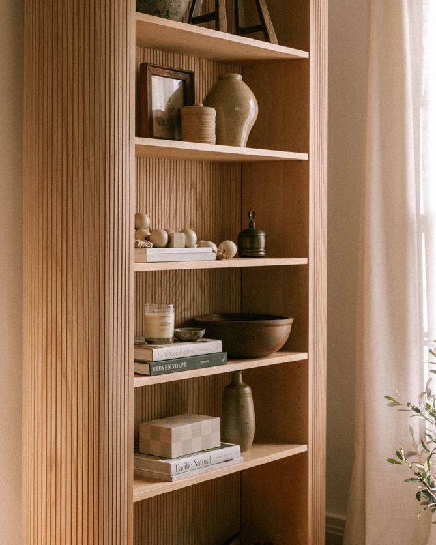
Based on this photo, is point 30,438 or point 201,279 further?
point 201,279

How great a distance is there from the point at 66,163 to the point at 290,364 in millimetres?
1083

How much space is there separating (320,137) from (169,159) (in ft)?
1.71

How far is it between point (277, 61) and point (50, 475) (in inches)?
59.9

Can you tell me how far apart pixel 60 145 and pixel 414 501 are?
5.54 feet

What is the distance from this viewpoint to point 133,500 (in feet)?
6.38

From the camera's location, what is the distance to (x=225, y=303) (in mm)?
2648

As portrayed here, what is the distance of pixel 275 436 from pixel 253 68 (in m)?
1.30

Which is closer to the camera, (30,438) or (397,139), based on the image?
(30,438)

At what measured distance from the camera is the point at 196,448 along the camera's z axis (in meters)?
2.19

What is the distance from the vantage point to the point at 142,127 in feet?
7.20

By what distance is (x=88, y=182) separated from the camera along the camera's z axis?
73.3 inches

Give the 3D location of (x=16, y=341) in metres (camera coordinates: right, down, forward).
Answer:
(-0.56, 0.19, 2.07)

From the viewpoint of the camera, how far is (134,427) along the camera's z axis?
2.36 meters

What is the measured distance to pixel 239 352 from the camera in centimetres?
232

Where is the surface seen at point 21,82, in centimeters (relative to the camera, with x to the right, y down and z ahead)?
(-55, -53, 205)

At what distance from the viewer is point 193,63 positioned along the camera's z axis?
247 cm

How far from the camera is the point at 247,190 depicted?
8.75 ft

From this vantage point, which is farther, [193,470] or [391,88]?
[391,88]

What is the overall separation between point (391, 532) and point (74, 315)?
1444 millimetres

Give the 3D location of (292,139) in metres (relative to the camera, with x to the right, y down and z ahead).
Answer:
(0.25, -0.45, 2.51)
